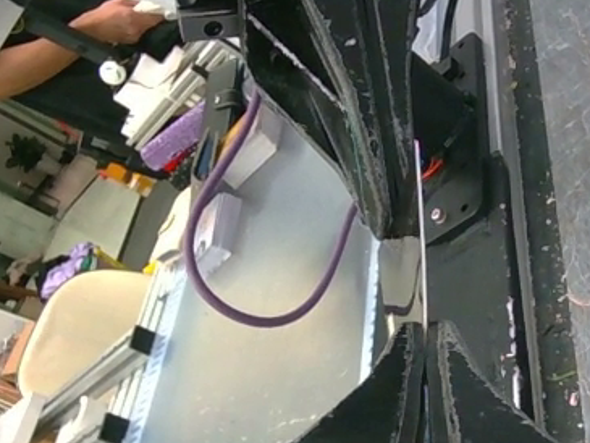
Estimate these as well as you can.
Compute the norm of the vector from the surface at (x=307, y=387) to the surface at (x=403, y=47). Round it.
I get 36 centimeters.
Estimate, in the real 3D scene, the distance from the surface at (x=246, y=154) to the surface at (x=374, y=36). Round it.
approx 64 centimeters
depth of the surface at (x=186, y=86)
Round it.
Around 139 centimeters.
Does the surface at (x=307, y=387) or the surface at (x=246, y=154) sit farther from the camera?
That would be the surface at (x=246, y=154).
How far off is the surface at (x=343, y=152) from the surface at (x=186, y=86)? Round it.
Around 122 centimeters, point to point.
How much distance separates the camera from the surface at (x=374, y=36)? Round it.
19 centimeters, roughly.
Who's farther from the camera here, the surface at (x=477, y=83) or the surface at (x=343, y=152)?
The surface at (x=477, y=83) sits farther back.
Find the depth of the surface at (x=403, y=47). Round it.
19 centimeters.
